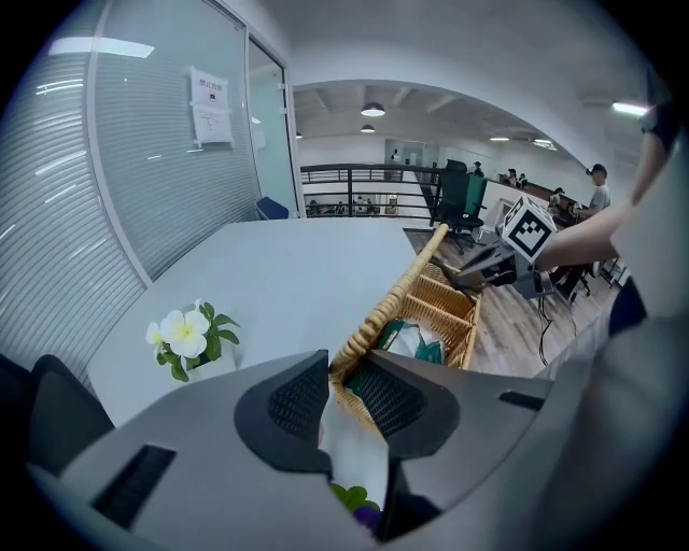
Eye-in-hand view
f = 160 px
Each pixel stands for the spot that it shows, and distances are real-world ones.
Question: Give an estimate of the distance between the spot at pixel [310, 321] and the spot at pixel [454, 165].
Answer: around 254.0 centimetres

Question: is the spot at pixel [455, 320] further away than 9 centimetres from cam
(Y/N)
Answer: Y

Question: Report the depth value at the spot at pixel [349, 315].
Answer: around 32.9 centimetres

